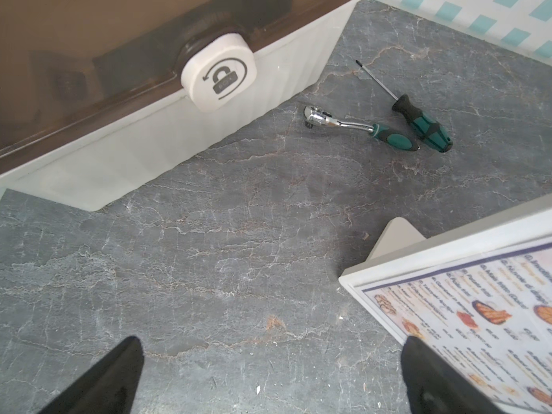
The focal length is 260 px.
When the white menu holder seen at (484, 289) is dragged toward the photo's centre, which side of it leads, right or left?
left
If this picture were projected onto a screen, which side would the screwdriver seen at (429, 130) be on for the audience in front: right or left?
right
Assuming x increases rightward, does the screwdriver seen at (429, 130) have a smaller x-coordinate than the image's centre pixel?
no
